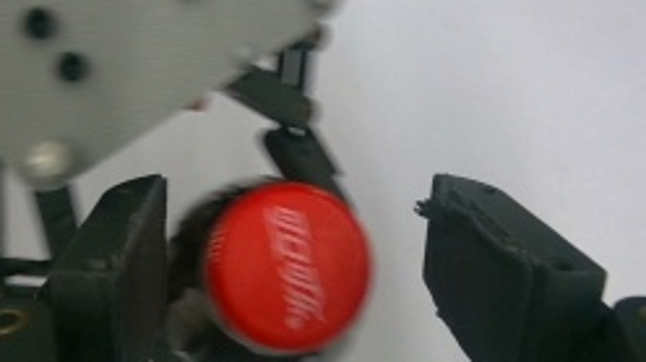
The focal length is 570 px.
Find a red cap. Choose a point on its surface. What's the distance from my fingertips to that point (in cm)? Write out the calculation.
Where the fingertips would meet: pixel (291, 217), depth ≈ 11.2 cm
Red cap: pixel (287, 261), depth ≈ 9.1 cm
Ahead = object depth − fingertip depth = 9.1 − 11.2 = -2.1 cm
Right of the fingertips ≈ -0.2 cm
Down from the fingertips ≈ 0.6 cm
Distance = √(ahead² + right² + down²) = √((-2.1)² + (-0.2)² + 0.6²) = 2.2 cm
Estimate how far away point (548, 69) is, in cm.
33.2
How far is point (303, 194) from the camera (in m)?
0.09
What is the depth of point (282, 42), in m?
0.08
